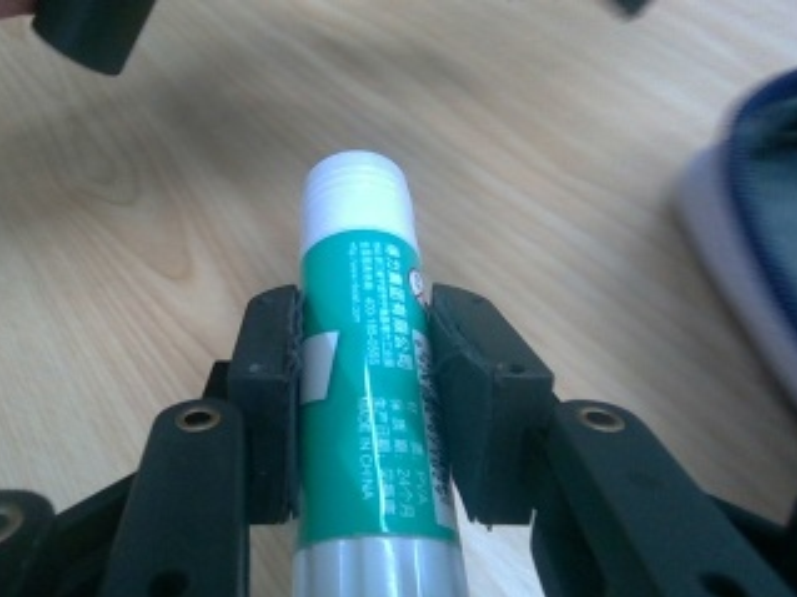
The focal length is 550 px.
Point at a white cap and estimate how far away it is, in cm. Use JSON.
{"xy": [358, 198], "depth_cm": 11.8}
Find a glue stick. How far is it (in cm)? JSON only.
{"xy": [376, 553], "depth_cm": 6.9}
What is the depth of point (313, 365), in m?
0.089
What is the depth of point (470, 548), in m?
0.114
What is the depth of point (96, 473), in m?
0.124
